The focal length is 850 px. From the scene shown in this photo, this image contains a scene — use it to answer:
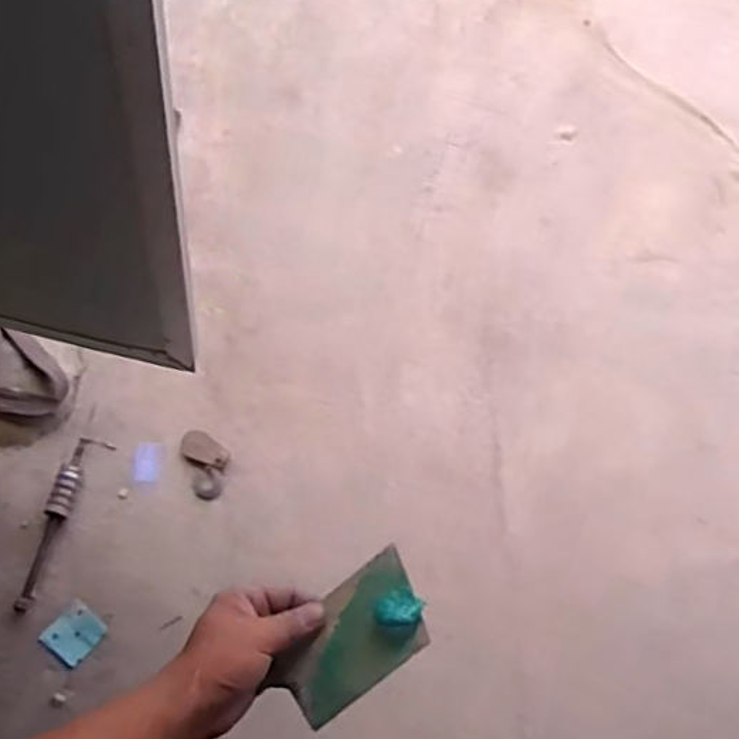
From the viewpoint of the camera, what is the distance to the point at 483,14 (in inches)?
92.25

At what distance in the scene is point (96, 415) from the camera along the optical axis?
1.725 meters

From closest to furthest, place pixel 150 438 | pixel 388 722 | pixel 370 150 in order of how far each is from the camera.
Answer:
pixel 388 722 → pixel 150 438 → pixel 370 150

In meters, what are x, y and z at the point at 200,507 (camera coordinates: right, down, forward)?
(-0.340, 0.278, 1.680)

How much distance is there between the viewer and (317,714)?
600mm

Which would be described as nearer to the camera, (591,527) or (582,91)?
(591,527)

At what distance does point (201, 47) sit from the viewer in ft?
6.990

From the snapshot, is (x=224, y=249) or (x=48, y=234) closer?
(x=48, y=234)

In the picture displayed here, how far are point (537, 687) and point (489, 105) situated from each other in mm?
1420

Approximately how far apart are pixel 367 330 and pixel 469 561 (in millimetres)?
581

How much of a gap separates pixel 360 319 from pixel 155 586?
0.773m

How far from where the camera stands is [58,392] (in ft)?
5.539

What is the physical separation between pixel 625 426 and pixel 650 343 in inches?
8.17

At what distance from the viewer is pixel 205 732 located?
57.0 centimetres

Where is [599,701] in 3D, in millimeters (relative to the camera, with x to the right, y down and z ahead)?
(459, 663, 1664)

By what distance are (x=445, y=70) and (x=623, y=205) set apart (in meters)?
0.589

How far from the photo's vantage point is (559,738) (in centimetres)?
163.4

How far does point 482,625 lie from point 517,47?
1.490m

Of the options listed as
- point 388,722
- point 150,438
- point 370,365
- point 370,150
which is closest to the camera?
point 388,722

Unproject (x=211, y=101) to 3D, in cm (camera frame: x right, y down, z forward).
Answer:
(-38.3, -64.6, 210.0)

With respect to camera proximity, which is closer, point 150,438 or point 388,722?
point 388,722

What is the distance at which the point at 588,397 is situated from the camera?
1.902 m

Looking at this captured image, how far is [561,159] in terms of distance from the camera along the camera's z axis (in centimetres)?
217.1
